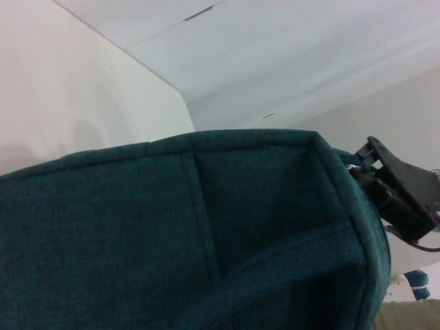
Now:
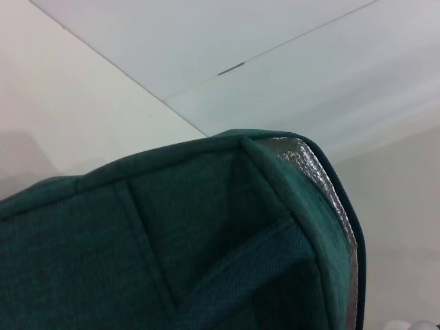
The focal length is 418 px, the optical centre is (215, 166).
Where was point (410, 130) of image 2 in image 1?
[387, 80]
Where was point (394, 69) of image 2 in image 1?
[372, 15]
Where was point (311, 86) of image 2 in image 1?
[286, 34]
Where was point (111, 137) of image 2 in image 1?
[62, 90]
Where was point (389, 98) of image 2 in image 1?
[366, 46]
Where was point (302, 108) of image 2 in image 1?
[277, 58]
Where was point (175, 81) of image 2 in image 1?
[137, 28]
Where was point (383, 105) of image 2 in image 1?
[360, 54]
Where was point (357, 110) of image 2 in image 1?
[334, 59]
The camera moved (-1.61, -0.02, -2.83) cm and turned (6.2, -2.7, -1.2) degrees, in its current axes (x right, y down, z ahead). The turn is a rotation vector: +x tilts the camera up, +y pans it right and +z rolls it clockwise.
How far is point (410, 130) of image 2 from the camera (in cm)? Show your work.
Match in image 1: (387, 80)
Lens distortion: small
With the camera's turn undone = (387, 80) rotated by (-6.2, 2.7, 1.2) degrees = (409, 129)
Shift in x = 409 − 410 = -1 px, too small to triangulate
Depth ≈ 142.4 cm
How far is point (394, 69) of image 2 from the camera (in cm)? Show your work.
Match in image 1: (372, 15)
Lens distortion: small
With the camera's turn undone = (372, 15) rotated by (-6.2, 2.7, 1.2) degrees = (392, 66)
Shift in y = 66 − 69 = -3 px, too small to triangulate
Depth ≈ 83.0 cm
